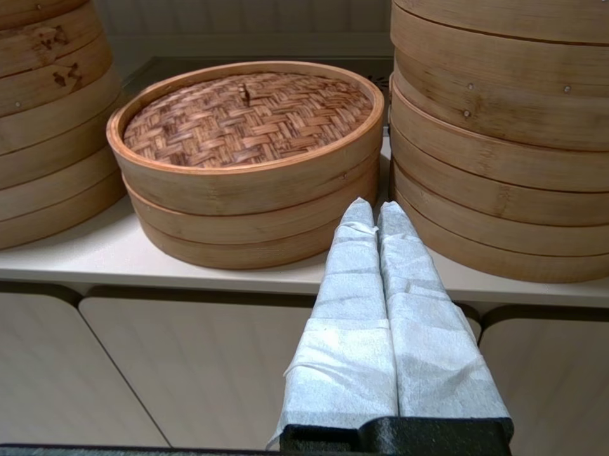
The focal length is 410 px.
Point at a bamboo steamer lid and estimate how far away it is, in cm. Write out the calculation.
Position in the image: (243, 138)
Opposite edges: (114, 151), (381, 125)
Size in pixels = √((381 − 114)² + (151 − 125)²) = 268 px
Actual size ≈ 23.0 cm
Distance = focal length × actual size / size in pixels = 410 × 23.0 / 268 = 35.2 cm
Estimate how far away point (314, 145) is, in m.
0.355
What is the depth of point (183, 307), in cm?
40.0
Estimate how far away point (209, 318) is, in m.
0.408
